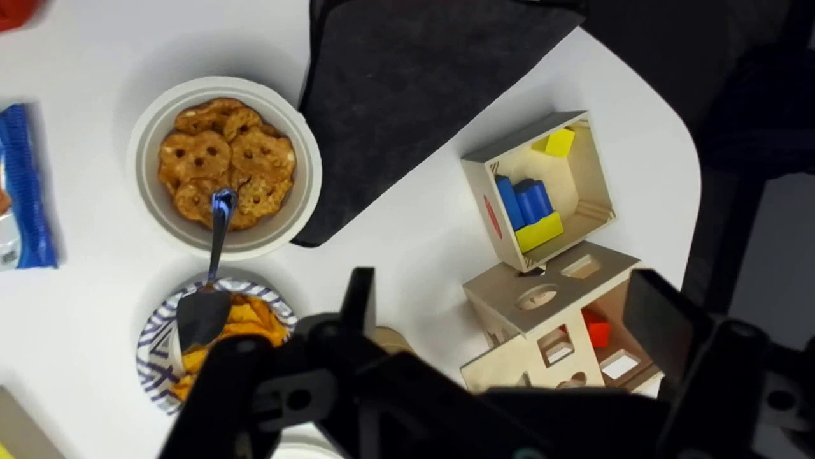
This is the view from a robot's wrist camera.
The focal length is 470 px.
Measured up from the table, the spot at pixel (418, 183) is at 0 mm.
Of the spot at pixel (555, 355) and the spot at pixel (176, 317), the spot at pixel (176, 317) is lower.
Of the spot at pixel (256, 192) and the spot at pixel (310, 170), the spot at pixel (310, 170) is higher.
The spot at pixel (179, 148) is 37 mm above the table.
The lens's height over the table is 485 mm.
